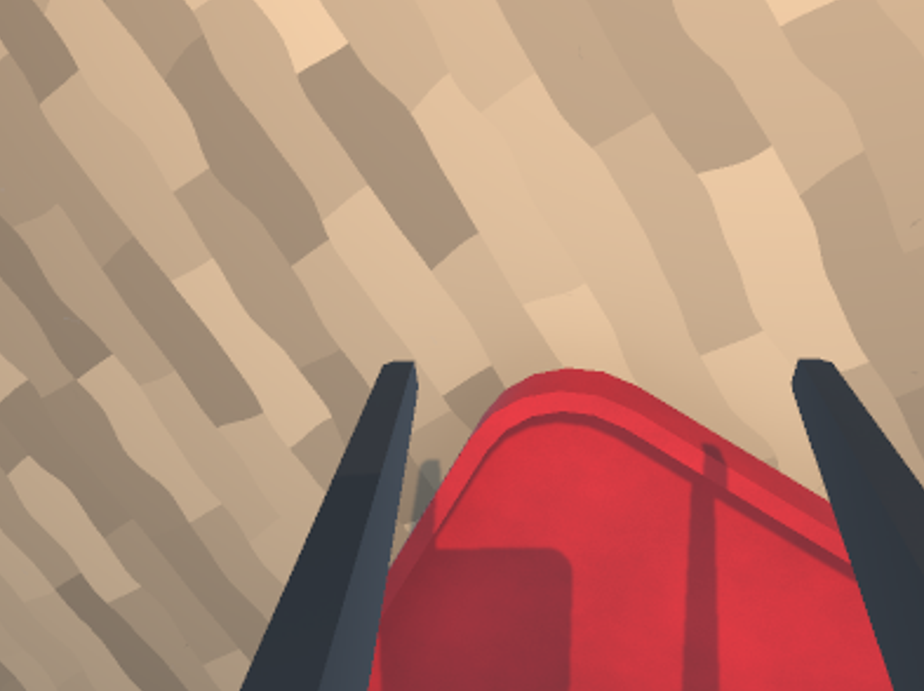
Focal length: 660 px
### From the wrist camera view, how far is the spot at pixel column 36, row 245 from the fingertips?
Roughly 8.6 inches

